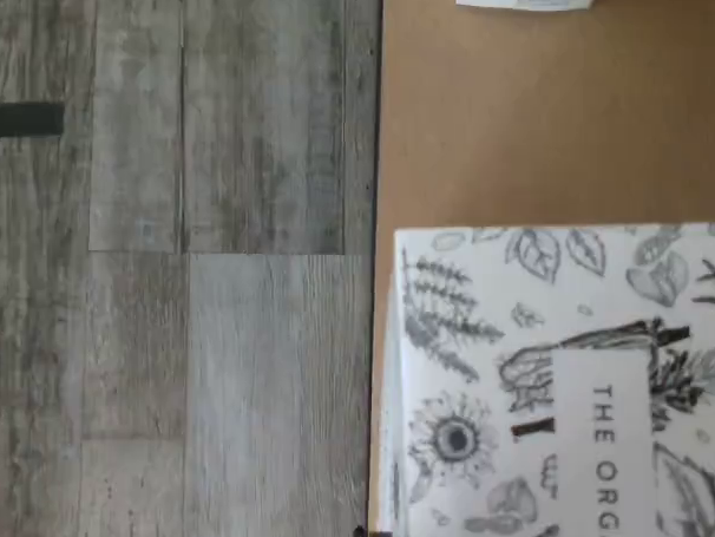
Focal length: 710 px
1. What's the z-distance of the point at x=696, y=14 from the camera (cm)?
31.0 cm.
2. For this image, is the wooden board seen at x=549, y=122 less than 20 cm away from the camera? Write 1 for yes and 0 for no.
0
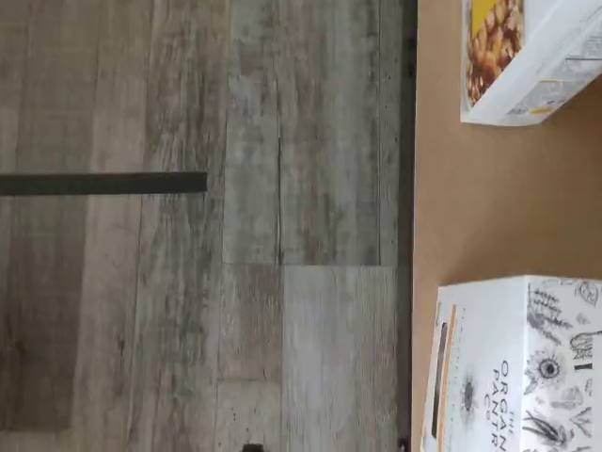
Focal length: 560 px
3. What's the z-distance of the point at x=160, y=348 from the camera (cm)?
47.4 cm.
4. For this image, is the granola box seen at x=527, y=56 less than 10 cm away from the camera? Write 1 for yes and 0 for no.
0
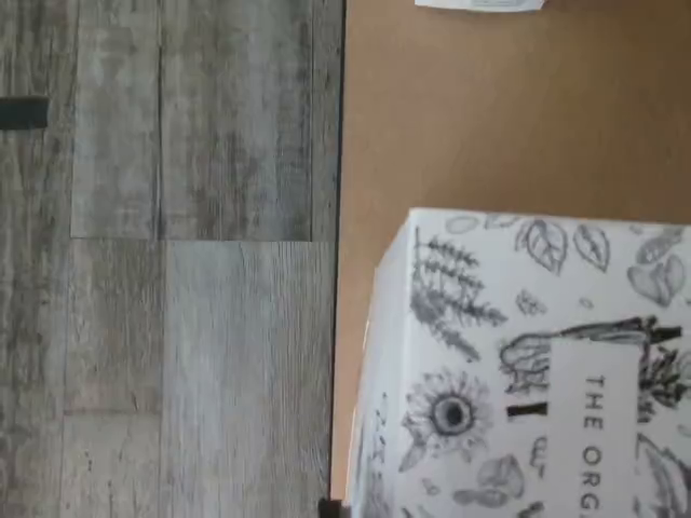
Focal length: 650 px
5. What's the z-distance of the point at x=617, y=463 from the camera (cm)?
10.6 cm.
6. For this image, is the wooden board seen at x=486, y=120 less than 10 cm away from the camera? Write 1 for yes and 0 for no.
0
